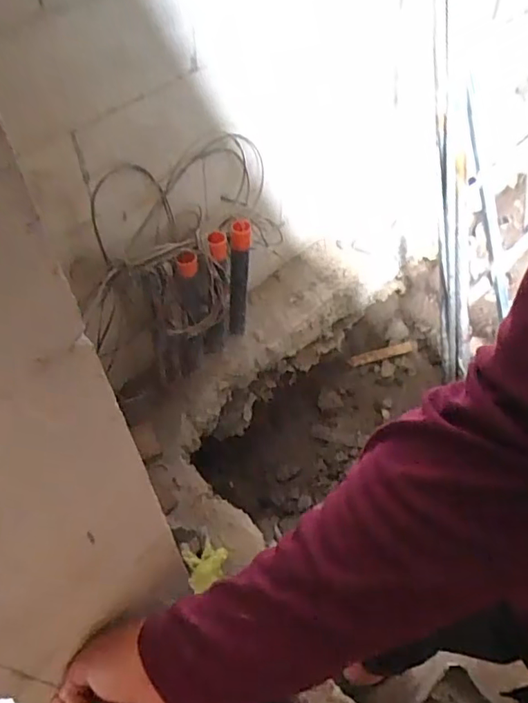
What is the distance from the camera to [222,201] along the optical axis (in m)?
1.365

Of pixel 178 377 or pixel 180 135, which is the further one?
pixel 178 377

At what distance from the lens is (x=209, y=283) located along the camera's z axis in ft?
4.377

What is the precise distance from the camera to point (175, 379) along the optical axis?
1.539 meters

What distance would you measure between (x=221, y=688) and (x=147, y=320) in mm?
1073

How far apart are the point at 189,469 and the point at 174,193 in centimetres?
71.3

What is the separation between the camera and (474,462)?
10.87 inches

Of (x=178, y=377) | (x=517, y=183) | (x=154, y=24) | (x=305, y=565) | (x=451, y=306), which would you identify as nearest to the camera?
(x=305, y=565)

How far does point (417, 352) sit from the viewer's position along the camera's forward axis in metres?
2.114

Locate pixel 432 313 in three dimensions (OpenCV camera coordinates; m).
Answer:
(0.717, -0.163, 2.348)

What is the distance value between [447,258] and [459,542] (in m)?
1.434

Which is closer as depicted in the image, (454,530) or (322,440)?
(454,530)

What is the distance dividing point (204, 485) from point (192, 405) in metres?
0.238

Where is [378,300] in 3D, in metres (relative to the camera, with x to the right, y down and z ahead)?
(0.411, -0.185, 1.982)

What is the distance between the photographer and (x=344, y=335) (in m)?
1.956

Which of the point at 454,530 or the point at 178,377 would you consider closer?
the point at 454,530

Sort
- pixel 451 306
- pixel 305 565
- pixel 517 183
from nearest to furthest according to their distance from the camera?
1. pixel 305 565
2. pixel 451 306
3. pixel 517 183

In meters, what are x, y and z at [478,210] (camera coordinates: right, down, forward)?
(0.920, -0.603, 2.362)

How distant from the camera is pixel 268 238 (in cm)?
143.7

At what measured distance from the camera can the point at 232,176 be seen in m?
1.352

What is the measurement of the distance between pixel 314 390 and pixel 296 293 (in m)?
0.392

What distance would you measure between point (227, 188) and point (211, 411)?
63.0cm

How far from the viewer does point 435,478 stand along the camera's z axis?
28.5 cm
